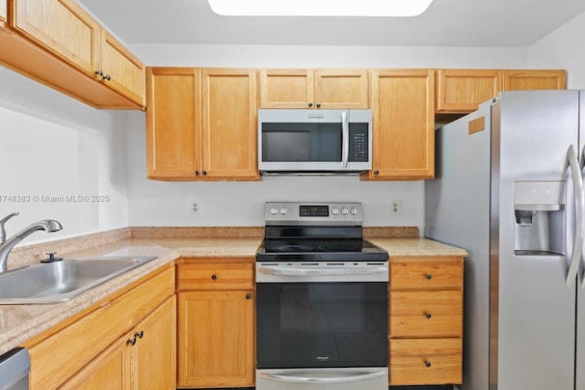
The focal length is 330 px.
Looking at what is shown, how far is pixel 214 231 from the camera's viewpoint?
255 cm

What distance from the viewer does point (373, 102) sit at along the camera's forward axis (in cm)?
226

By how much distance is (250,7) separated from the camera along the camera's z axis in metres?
1.69

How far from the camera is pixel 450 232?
2.18m

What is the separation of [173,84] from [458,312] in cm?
230

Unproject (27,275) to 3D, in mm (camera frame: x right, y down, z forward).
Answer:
(-1139, 346, 1424)

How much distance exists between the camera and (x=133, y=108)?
221cm

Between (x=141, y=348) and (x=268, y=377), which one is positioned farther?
(x=268, y=377)

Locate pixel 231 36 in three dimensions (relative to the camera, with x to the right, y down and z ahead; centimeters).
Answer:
(-44, -114, 240)

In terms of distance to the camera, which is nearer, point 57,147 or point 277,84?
point 57,147

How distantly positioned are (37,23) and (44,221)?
0.75 metres

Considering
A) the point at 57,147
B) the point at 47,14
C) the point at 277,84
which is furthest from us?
the point at 277,84

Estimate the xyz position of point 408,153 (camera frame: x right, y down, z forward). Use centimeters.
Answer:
(79, -28, 227)

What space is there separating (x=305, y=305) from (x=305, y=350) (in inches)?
10.3

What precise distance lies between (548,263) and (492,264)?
254mm

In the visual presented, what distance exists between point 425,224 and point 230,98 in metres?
1.73

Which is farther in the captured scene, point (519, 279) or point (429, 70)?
point (429, 70)

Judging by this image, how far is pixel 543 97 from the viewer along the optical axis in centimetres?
168

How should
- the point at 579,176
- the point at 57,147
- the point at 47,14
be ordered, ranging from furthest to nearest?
the point at 57,147 > the point at 579,176 > the point at 47,14

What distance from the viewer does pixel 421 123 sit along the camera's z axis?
7.46ft

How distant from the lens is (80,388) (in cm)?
105

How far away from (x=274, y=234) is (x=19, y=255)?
1485 millimetres

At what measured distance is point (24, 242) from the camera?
160cm
